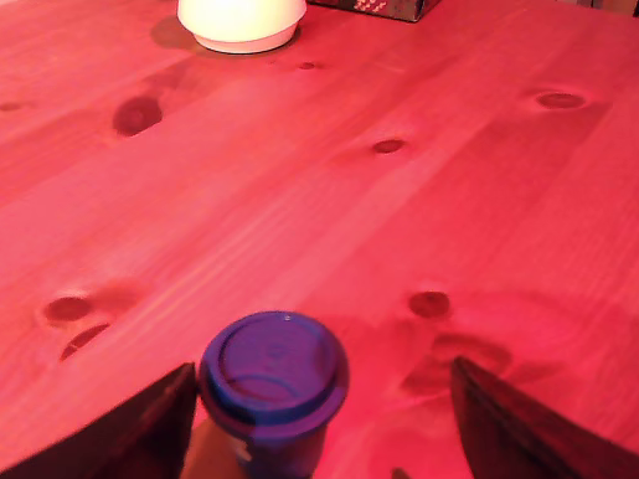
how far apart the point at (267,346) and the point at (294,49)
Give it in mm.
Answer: 281 mm.
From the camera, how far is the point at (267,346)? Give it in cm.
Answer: 13 cm.
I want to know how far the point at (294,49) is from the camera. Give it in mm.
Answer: 369 mm.
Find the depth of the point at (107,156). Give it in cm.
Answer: 27 cm.
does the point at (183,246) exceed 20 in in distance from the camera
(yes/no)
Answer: No.
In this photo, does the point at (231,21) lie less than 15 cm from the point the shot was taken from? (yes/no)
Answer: No.
